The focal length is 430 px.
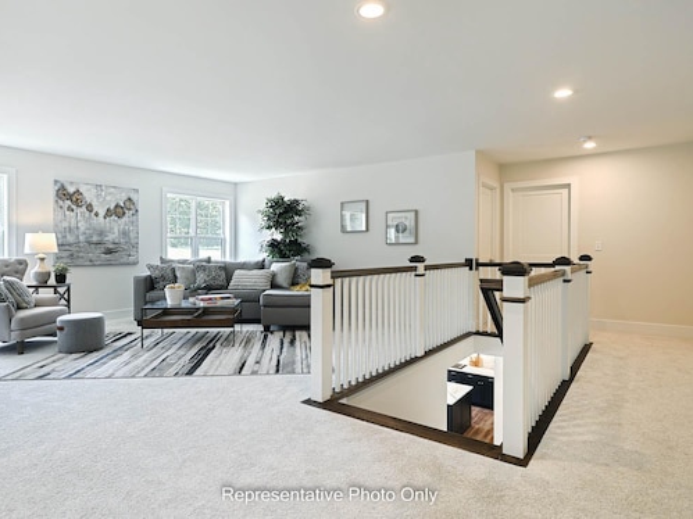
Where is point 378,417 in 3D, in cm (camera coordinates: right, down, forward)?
(19, 96, 265)

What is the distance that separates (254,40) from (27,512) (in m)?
2.58

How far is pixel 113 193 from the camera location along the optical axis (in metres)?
6.20

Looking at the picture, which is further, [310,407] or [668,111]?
[668,111]

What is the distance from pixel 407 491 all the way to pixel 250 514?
2.17ft

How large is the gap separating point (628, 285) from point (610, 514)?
14.8ft

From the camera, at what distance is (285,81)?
10.4 feet

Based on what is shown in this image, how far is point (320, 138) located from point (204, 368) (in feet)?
8.94

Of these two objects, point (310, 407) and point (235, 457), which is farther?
point (310, 407)

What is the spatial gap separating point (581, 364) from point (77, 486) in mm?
3888

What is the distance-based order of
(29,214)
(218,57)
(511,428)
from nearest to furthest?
(511,428)
(218,57)
(29,214)

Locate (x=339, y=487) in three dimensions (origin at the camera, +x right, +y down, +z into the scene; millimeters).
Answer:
(-33, 994, 1886)

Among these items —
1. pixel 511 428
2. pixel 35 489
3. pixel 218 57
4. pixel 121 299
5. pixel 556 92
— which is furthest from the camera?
pixel 121 299

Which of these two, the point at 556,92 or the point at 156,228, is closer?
the point at 556,92

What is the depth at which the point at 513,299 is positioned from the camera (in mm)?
2172

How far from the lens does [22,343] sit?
13.9 ft

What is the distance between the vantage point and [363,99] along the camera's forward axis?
3571mm

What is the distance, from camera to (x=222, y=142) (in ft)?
16.3

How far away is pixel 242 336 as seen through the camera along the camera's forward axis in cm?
504

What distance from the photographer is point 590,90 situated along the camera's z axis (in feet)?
11.2

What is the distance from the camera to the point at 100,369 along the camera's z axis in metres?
3.62

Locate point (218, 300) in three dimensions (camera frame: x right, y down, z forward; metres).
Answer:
(-1.42, 0.45, 4.75)

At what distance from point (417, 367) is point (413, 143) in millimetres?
2657
